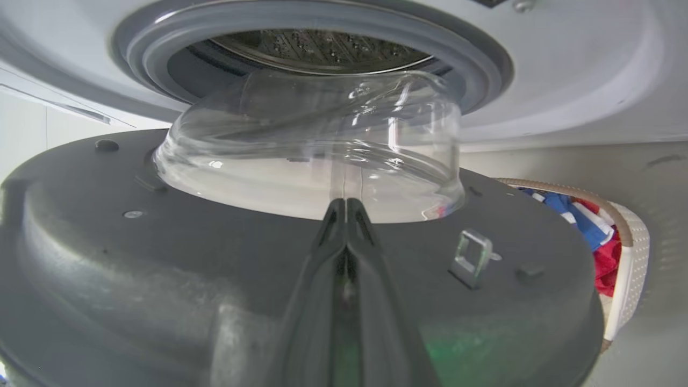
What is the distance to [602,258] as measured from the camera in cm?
36.6

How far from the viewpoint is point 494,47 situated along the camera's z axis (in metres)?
0.156

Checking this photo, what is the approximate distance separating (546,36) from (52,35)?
0.285 metres

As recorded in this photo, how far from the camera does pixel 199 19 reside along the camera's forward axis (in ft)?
0.455

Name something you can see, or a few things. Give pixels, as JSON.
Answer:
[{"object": "metal latch", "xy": [470, 256]}, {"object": "clear glass bowl", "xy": [312, 156]}]

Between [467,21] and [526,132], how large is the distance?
255 millimetres

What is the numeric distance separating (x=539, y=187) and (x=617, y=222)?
0.108m

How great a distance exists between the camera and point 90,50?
17.1cm

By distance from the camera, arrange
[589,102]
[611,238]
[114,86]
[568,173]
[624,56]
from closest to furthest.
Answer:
1. [624,56]
2. [589,102]
3. [114,86]
4. [611,238]
5. [568,173]

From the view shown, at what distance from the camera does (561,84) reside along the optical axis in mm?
201

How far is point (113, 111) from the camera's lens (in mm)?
296

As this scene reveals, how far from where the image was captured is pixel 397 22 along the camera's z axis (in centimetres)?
13.7

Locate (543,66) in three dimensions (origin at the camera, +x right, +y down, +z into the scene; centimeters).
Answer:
(13.8, -8.5, 17.6)

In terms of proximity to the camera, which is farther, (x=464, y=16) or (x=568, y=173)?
(x=568, y=173)

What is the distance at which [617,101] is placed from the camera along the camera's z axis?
0.647ft

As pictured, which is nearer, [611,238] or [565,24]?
[565,24]

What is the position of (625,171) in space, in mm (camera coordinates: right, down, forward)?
(449, -30, 399)

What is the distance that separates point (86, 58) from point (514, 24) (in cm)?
27.9
